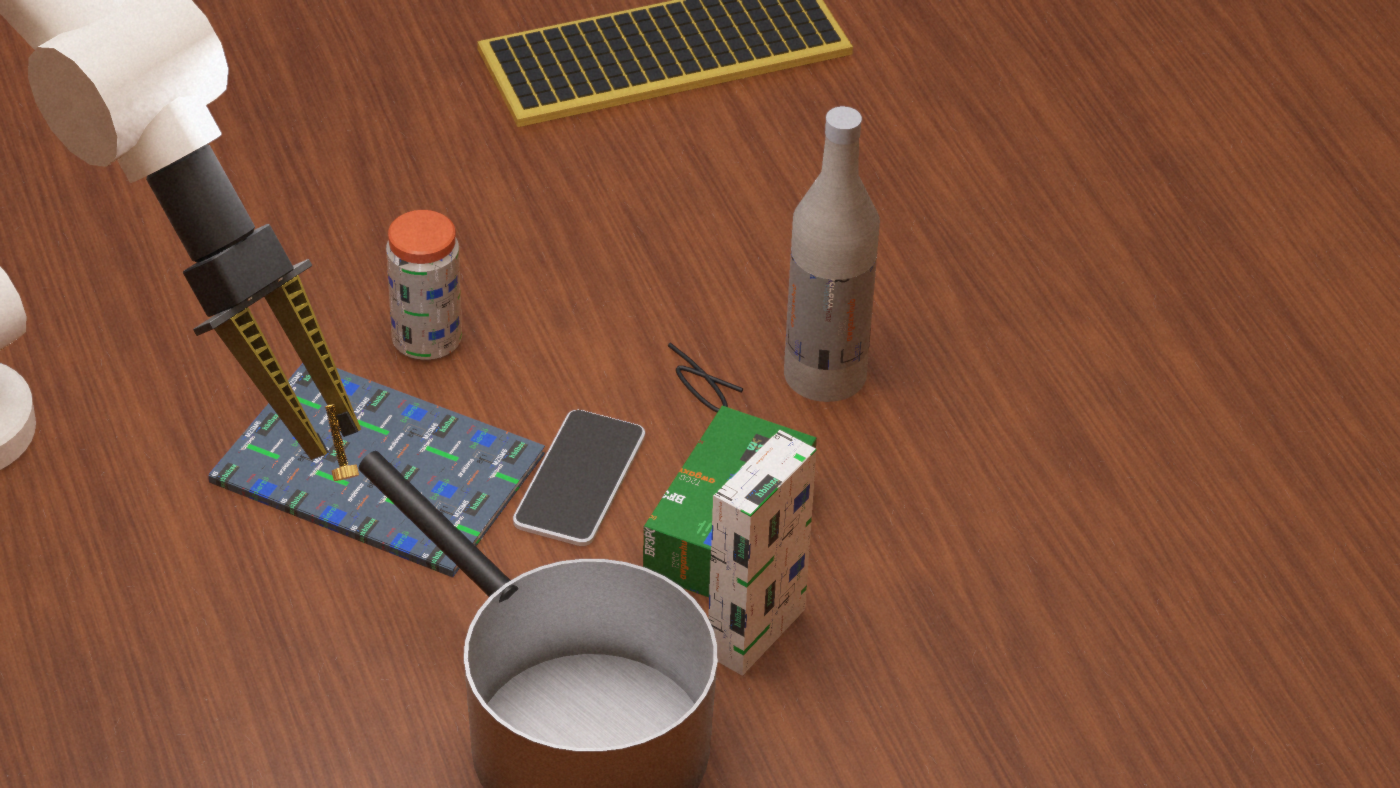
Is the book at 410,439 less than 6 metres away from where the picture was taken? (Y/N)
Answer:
Y
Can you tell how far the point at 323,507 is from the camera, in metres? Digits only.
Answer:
2.75
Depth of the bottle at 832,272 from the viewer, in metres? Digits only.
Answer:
2.76
